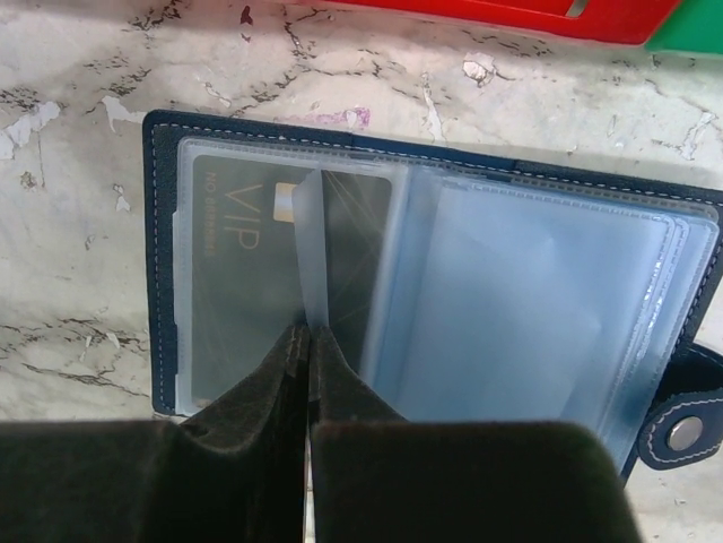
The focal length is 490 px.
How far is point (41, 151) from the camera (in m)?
0.147
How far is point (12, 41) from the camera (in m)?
0.136
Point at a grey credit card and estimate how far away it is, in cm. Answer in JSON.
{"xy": [246, 291], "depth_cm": 15.2}
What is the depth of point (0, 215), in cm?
15.6
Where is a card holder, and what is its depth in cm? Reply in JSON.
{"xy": [523, 274], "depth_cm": 13.7}
